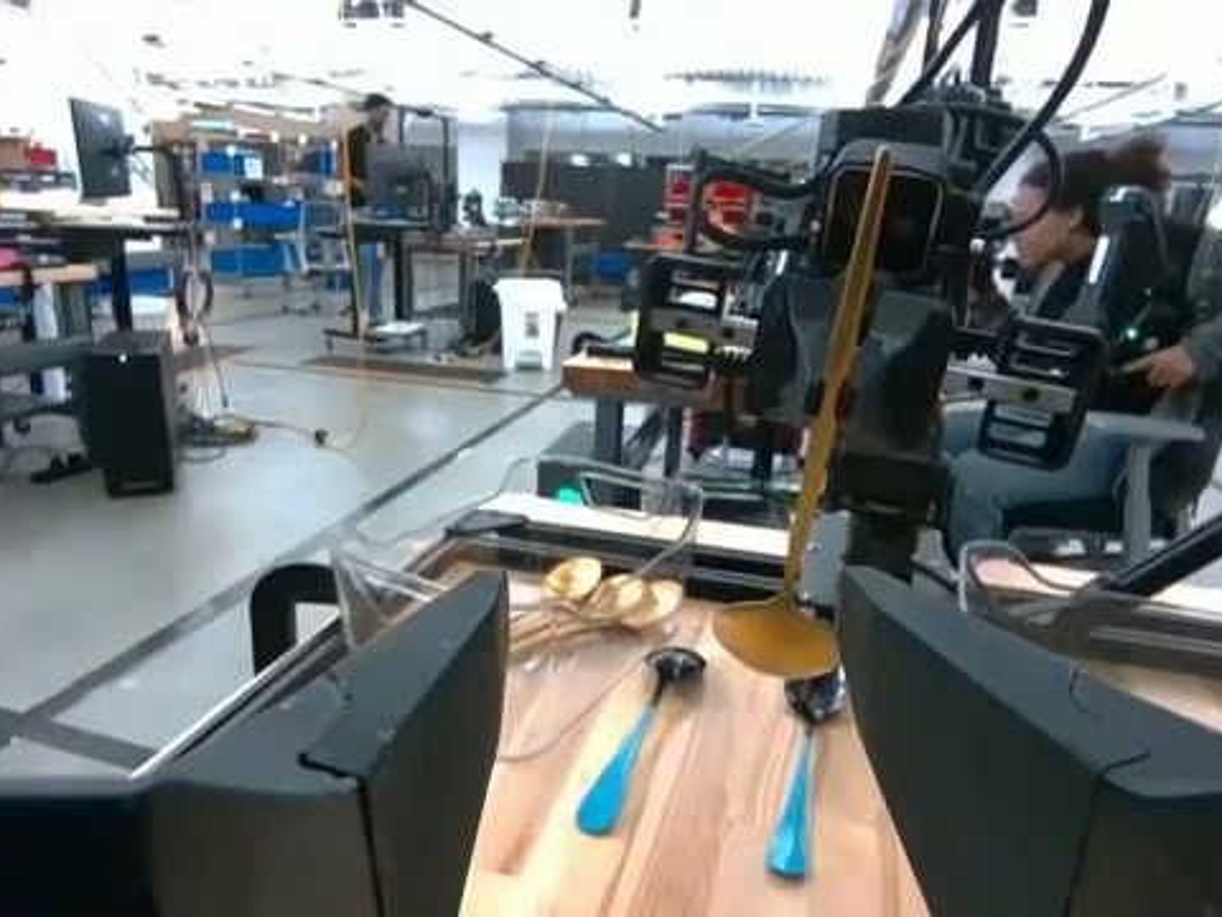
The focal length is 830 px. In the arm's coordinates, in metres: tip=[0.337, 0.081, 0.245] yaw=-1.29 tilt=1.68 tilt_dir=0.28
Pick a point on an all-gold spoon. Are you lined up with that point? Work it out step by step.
All-gold spoon: pixel (831, 408)
Spot straight below the gripper: below the image
Gap right in the image ≈ 0.068 m
Gap up in the image ≈ 0.183 m
Image right, in the arm's axes = (cos(yaw), sin(yaw)) = (cos(-1.29), sin(-1.29)) = (0.277, -0.961)
Image up, in the arm's axes = (-sin(yaw), cos(yaw)) = (0.961, 0.277)
Move = gap right × image right + gap up × image up = 0.068 × (0.277, -0.961) + 0.183 × (0.961, 0.277) = (0.195, -0.015) m
Target = tip + move = (0.337, 0.081) + (0.195, -0.015) = (0.532, 0.066) m
Length of the move = √(0.195² + (-0.015)²) = 0.196 m
Lined up (within 0.02 m)? 0.196 ≥ 0.02, so no
